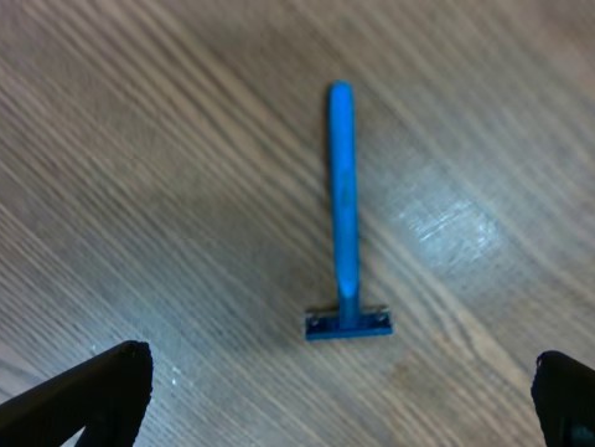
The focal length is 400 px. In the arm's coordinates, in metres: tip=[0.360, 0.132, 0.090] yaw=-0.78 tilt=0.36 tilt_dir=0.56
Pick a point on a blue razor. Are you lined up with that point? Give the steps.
Blue razor: pixel (352, 322)
Going straight down, the gripper lands at: (321, 274)
Gap right in the image ≈ 0.014 m
Gap up in the image ≈ -0.018 m
Image right, in the arm's axes = (cos(yaw), sin(yaw)) = (cos(-0.78), sin(-0.78)) = (0.711, -0.703)
Image up, in the arm's axes = (-sin(yaw), cos(yaw)) = (0.703, 0.711)
Move = gap right · image right + gap up · image up = 0.014 · (0.711, -0.703) + (-0.018) · (0.703, 0.711) = (-0.003, -0.023) m
New position = tip + move = (0.360, 0.132) + (-0.003, -0.023) = (0.357, 0.109) m
Distance to move = √((-0.003)² + (-0.023)²) = 0.023 m
Lined up (within 0.02 m)? 0.023 ≥ 0.02, so no
